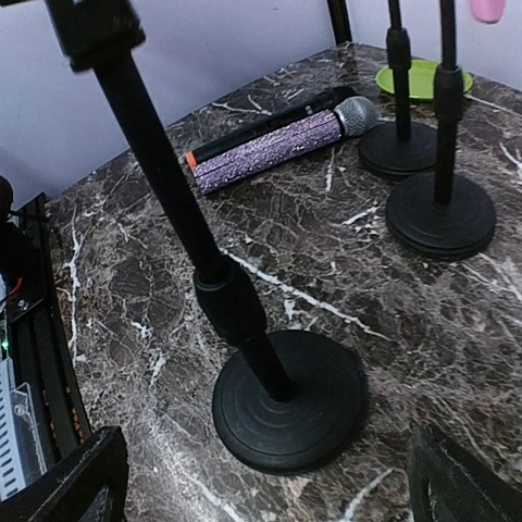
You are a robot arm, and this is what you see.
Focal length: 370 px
**Question:** Gripper vs the purple glitter microphone at pixel (355,116) in the camera picture: move up or move down to point straight at it?
**Answer:** up

**Question:** What's the horizontal offset of the pink microphone at pixel (487,15) from the tool tip in this view? Give it in cm.
**Answer:** right 12.0 cm

**Question:** From the camera's perspective on the wrist, up or down to point at the pink microphone at pixel (487,15)?
**Answer:** up

**Question:** Is the purple glitter microphone at pixel (355,116) left or right of the gripper, and by how much? Give it in cm.
**Answer:** right 10.4 cm

**Question:** What is the remaining forward travel for the fingers to reach the pink microphone at pixel (487,15)? Give it in cm.
**Answer:** 12.9 cm

**Question:** How far in the gripper's pointing direction does the purple glitter microphone at pixel (355,116) lie beyond the fingertips? Give it in cm.
**Answer:** 38.5 cm

